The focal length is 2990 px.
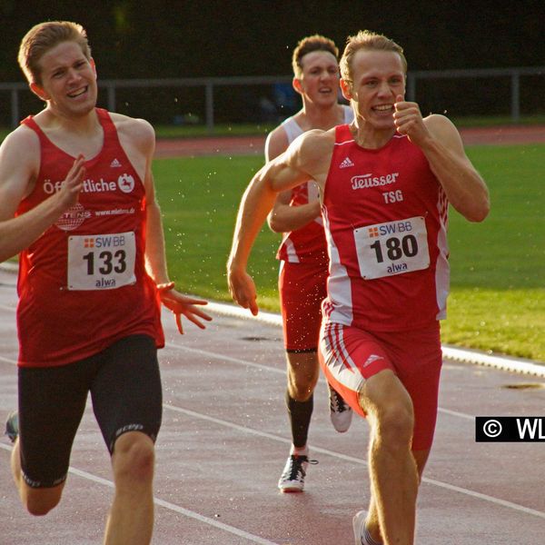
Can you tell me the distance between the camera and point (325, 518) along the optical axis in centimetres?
1316

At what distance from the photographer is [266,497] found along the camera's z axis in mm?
13937

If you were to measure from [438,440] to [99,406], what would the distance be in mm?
6388

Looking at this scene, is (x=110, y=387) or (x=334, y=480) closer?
(x=110, y=387)

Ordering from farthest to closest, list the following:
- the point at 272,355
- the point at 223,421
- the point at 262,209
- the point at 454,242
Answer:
1. the point at 454,242
2. the point at 272,355
3. the point at 223,421
4. the point at 262,209

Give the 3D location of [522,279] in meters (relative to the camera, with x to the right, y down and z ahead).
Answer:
(2.58, 0.07, 30.91)

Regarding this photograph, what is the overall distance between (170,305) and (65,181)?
1.68m

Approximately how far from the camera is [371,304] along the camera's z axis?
437 inches

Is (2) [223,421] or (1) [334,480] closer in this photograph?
(1) [334,480]

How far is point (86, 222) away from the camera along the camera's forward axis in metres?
10.6

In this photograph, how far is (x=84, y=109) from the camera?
10.8 m

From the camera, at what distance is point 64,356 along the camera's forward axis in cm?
1074

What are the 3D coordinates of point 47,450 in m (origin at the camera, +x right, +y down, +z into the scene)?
(-0.83, 0.66, 11.06)

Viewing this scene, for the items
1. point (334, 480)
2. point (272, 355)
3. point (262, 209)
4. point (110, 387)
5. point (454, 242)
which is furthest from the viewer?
point (454, 242)

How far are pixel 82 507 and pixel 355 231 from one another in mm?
2935

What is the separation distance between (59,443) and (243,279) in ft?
4.81

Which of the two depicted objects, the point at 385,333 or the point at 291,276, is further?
the point at 291,276

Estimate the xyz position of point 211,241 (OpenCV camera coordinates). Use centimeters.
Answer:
(-80, -41, 3897)

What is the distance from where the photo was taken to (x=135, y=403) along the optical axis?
10164 mm

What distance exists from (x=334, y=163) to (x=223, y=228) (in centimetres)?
3112

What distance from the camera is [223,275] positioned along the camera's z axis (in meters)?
32.4

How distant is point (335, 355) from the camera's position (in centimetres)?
1112

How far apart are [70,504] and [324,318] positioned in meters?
2.58
